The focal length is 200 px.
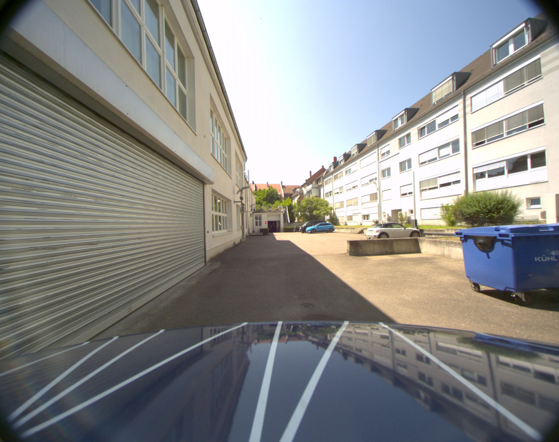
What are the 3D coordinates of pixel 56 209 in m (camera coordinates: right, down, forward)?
(-2.67, -0.16, 2.34)

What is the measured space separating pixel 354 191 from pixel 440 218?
55.3ft

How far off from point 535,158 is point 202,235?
26.5m

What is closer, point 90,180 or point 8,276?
point 8,276

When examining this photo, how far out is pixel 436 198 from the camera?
2027 centimetres

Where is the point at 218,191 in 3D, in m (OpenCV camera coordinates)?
(-3.14, -1.62, 9.95)

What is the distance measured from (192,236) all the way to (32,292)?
4.40 metres

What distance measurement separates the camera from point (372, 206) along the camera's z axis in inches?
1208

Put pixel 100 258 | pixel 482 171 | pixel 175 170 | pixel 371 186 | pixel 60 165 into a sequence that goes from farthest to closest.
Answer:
pixel 371 186
pixel 482 171
pixel 175 170
pixel 100 258
pixel 60 165

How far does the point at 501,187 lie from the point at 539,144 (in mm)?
3301

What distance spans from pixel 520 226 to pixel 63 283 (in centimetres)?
1961

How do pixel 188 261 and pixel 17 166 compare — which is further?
pixel 188 261

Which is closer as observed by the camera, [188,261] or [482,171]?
[188,261]

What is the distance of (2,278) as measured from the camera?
6.06ft

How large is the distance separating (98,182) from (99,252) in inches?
40.9

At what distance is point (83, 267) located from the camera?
2670mm

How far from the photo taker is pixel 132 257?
360 cm

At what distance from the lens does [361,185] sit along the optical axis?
3357 centimetres

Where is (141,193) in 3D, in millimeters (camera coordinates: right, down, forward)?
(-2799, -596, 3954)

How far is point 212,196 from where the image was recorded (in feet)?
32.8

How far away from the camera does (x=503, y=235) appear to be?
343cm

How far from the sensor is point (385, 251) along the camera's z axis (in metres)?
8.34

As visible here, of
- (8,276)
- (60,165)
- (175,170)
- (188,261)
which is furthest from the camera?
(188,261)
